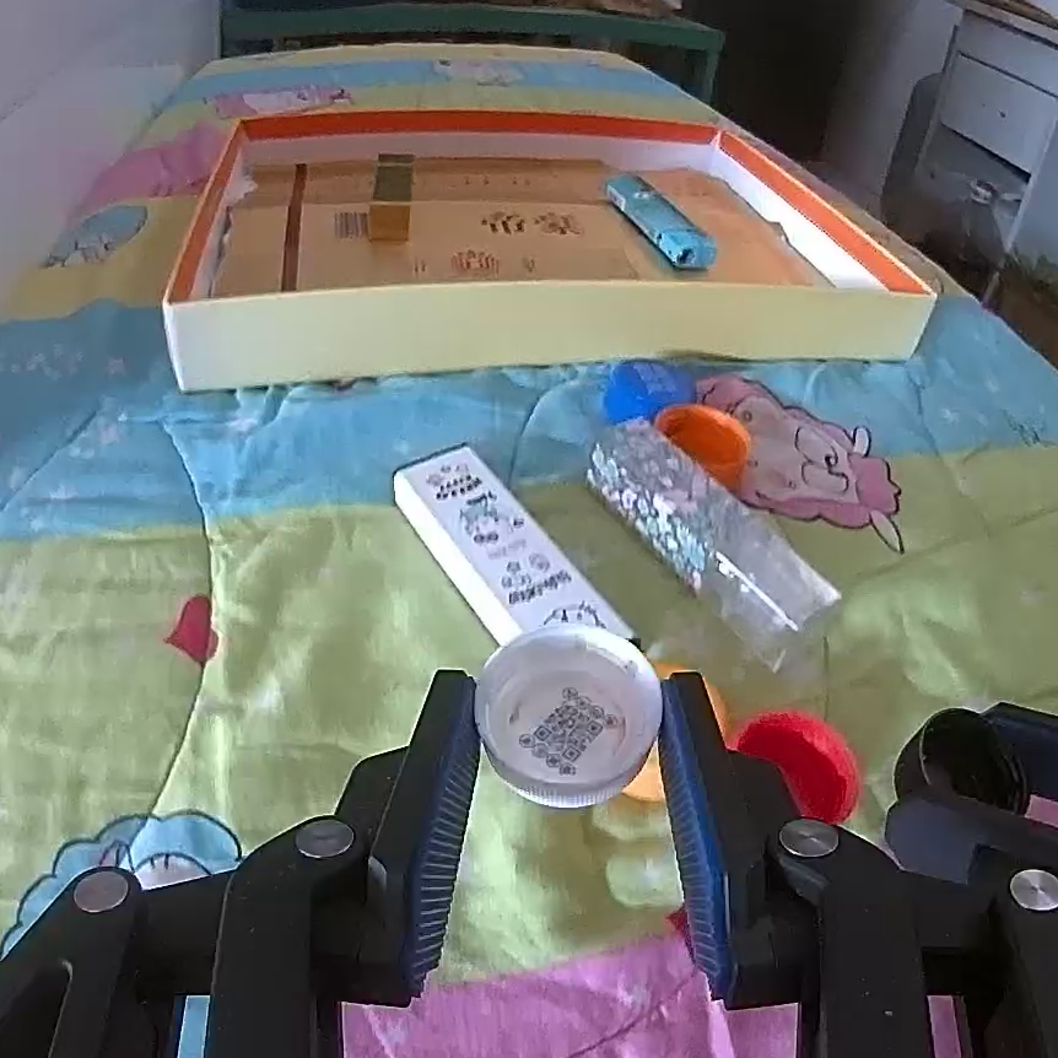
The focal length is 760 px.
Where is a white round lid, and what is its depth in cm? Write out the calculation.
Position in the image: (571, 700)
Edge pixels: (568, 625), (568, 808)
Span in pixels = 808 − 625 = 183 px
True span ≈ 3.1 cm
Distance from the camera = focal length × true span / span in pixels = 760 × 3.1 / 183 = 12.9 cm
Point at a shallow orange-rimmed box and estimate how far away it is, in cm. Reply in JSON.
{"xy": [849, 301], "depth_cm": 28.1}
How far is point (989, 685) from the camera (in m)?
0.184
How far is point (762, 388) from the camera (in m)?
0.270
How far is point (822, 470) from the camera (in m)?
0.245
